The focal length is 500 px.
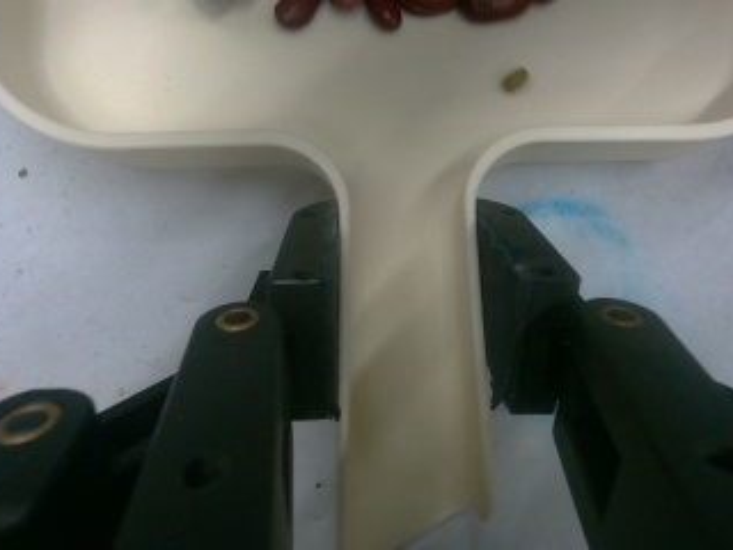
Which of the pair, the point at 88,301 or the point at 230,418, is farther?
the point at 88,301

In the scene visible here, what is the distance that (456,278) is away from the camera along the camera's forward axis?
0.10m

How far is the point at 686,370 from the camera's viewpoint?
0.06 meters

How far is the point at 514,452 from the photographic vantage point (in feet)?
0.33

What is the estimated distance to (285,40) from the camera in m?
0.11

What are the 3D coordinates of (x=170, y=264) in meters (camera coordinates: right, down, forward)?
(-0.045, -0.002, 0.115)

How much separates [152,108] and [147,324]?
0.05m

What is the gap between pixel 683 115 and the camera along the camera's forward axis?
0.10 meters

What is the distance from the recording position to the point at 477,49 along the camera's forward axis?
0.11 m

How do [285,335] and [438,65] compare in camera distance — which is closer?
[285,335]

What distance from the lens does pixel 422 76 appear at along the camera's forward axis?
0.353ft

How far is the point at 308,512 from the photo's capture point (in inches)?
4.18

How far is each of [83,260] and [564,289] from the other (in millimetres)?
105

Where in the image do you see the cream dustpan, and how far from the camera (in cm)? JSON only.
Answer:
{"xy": [397, 104], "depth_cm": 10.7}

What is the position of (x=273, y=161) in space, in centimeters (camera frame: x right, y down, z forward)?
(-1.8, -2.2, 9.9)

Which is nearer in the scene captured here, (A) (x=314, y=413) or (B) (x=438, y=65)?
(A) (x=314, y=413)

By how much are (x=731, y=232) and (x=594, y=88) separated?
0.147 feet
